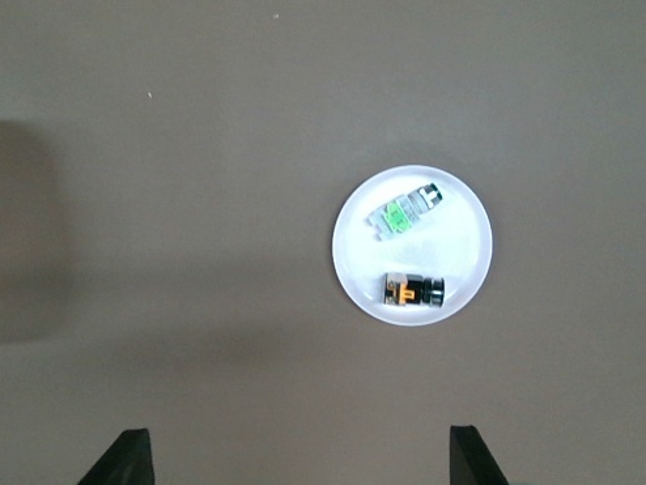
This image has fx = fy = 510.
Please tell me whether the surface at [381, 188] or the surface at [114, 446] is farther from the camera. surface at [381, 188]
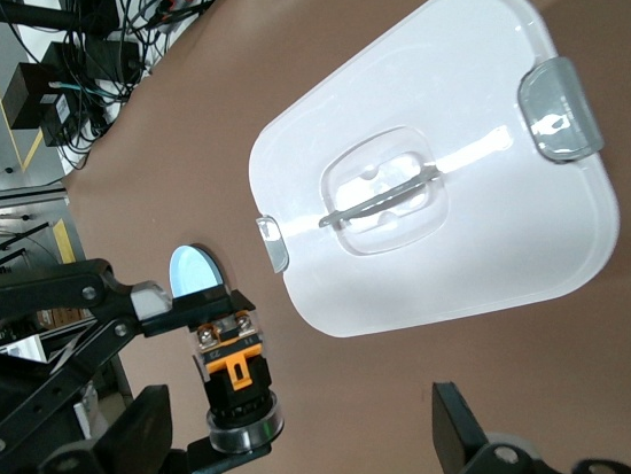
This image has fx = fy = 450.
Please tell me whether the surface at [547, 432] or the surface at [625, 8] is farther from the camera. surface at [547, 432]
